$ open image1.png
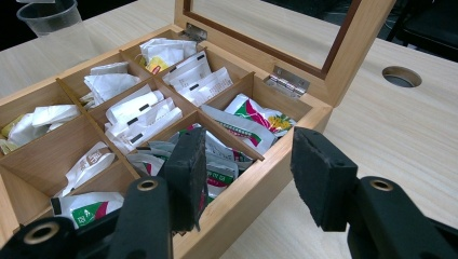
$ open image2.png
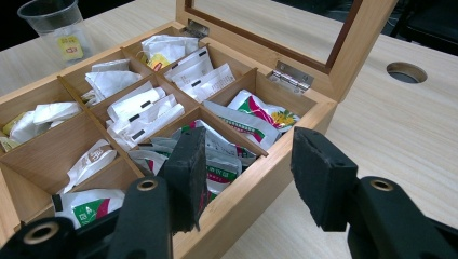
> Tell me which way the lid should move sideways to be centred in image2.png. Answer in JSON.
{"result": "left"}
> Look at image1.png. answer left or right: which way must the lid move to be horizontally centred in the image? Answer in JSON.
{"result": "left"}
